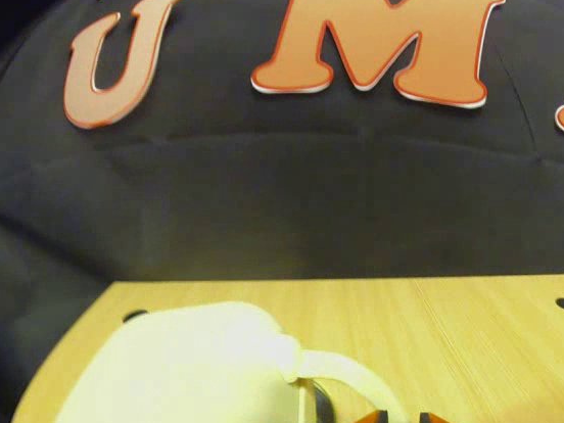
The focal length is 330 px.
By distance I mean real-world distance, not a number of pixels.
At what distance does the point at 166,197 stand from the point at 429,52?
516mm

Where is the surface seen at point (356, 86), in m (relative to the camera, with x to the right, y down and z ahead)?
(0.095, -0.224, 0.472)

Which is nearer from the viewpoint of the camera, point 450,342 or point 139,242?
point 450,342

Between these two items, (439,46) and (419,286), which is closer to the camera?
(439,46)

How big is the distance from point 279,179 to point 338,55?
0.814 feet

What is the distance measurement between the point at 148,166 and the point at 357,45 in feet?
1.333

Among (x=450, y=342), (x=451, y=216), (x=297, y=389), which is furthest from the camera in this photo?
(x=451, y=216)

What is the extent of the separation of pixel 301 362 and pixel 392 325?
38.5cm

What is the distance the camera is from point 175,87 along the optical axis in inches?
19.83

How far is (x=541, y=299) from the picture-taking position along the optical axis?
47.0cm

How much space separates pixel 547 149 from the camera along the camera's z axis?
0.457 meters

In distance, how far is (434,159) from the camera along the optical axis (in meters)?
0.500

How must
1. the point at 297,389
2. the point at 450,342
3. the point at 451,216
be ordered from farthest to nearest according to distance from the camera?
1. the point at 451,216
2. the point at 450,342
3. the point at 297,389

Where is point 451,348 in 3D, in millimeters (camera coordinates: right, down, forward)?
(239, 227, 389)

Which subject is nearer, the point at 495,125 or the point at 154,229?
the point at 495,125

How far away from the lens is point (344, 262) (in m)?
0.609

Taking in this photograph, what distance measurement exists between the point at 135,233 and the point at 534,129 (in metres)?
0.789

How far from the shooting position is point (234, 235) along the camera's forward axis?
61.4 cm

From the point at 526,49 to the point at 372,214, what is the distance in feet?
1.481

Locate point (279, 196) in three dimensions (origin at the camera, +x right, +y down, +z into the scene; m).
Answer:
(-0.005, -0.029, 0.572)

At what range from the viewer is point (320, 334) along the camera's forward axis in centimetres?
47.6

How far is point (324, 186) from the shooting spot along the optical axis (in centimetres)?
55.6

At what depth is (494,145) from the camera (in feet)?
1.555
